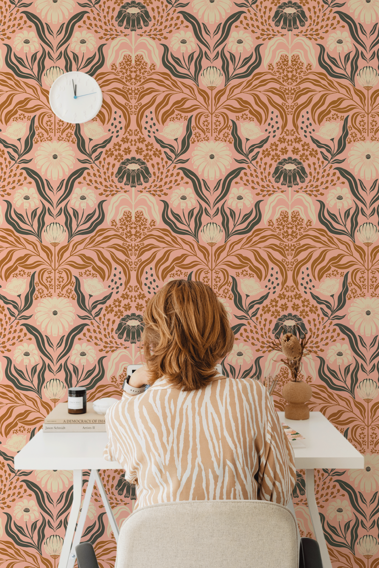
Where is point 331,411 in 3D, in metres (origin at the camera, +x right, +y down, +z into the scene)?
(0.61, 0.55, 2.02)

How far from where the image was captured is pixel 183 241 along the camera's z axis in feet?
6.63

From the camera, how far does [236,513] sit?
0.83 meters

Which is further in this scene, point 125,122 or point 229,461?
point 125,122

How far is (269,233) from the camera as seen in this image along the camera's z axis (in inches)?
79.7

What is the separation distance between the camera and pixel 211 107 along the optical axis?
201 centimetres

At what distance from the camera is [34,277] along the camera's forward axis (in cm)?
203

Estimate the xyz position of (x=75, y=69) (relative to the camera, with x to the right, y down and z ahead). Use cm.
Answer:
(-49, -91, 201)

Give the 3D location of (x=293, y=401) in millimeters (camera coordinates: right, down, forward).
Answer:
(396, 448, 1793)

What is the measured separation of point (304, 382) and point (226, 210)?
2.54ft

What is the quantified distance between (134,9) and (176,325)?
1555 mm

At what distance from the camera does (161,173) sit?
6.62ft

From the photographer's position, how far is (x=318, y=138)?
79.4 inches

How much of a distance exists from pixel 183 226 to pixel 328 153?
70 cm

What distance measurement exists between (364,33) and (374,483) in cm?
192

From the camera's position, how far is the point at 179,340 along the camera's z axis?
43.4 inches

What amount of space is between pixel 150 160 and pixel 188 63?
44 centimetres

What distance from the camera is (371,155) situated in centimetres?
202

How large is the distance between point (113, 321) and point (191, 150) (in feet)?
2.63

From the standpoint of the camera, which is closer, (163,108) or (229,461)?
(229,461)
